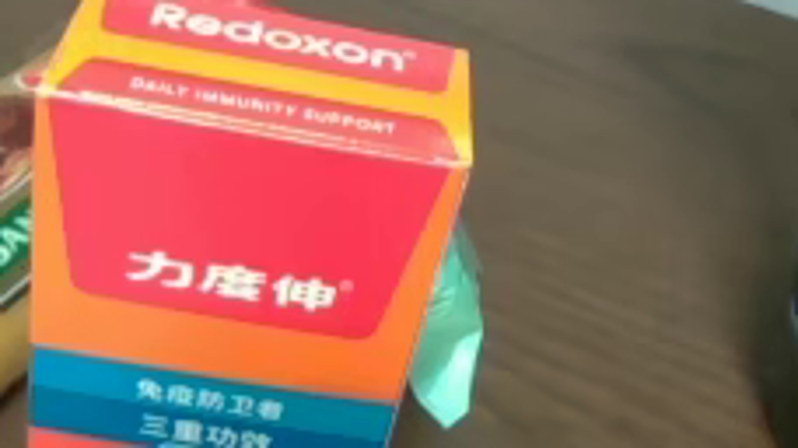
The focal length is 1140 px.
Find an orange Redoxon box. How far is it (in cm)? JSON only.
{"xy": [246, 131], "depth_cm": 17.5}
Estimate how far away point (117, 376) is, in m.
0.21
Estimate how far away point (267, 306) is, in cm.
19.6
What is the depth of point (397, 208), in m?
0.18
